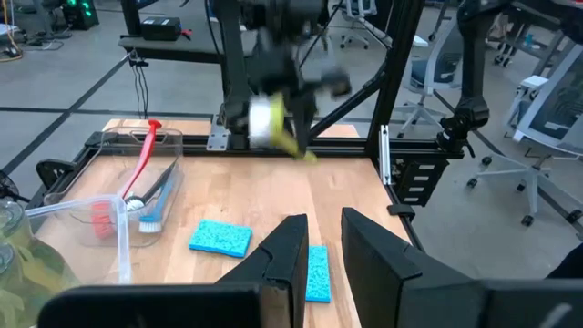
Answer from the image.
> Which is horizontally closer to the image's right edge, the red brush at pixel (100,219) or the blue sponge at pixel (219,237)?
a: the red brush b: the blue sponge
b
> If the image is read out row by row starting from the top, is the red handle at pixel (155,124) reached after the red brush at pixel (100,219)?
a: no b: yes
a
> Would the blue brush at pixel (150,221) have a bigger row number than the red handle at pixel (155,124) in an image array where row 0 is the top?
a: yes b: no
a
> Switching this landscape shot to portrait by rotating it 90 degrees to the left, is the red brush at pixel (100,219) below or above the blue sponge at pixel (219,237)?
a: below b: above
a
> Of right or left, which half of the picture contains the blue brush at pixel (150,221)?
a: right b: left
b
